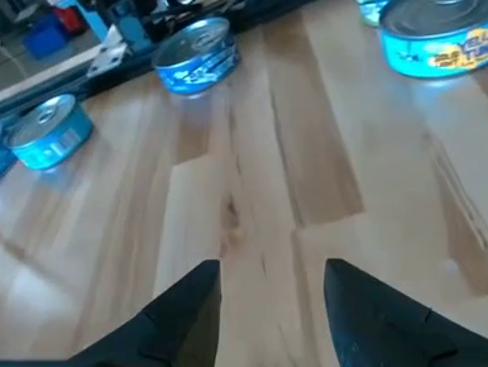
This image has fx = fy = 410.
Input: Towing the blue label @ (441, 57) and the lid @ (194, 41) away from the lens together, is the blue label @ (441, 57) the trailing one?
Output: Yes
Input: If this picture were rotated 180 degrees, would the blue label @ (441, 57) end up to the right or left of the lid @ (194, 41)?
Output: Left
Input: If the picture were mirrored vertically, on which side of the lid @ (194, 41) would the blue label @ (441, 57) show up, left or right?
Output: Right
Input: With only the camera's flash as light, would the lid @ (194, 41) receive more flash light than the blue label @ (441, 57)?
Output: No
